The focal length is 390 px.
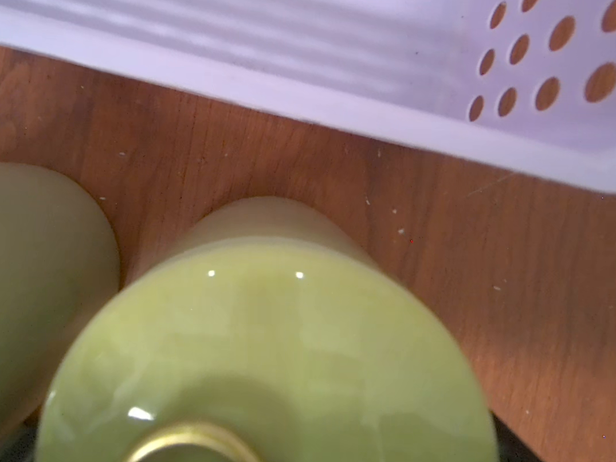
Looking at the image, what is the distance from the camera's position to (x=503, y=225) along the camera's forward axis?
162 mm

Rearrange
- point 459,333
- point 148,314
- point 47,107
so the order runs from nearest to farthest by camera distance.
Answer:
point 148,314 → point 47,107 → point 459,333

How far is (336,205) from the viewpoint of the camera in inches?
6.05

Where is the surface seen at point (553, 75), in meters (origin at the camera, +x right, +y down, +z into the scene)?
(0.063, -0.038, 0.103)

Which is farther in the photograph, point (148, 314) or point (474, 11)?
point (474, 11)

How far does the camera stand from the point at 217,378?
0.205 feet

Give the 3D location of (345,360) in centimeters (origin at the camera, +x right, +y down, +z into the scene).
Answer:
(0.6, 1.9, 6.6)

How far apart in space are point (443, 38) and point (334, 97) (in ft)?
0.343

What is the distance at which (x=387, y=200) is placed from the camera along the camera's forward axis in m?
0.156

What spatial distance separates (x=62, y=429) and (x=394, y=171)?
0.128m

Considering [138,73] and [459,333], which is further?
[459,333]

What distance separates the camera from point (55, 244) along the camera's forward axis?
4.16 inches

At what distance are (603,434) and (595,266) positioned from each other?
0.065m

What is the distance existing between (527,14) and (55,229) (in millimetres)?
153

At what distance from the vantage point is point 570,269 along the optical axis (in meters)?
0.168

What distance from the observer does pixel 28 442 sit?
75 mm

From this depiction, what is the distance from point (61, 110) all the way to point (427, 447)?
0.499 feet

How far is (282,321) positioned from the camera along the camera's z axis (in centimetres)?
6.4

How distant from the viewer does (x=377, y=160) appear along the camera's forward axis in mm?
153

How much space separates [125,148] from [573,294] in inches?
7.32

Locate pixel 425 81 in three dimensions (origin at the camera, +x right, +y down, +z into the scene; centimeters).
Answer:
(4.4, -5.4, 14.9)

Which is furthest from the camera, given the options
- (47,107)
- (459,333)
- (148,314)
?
(459,333)
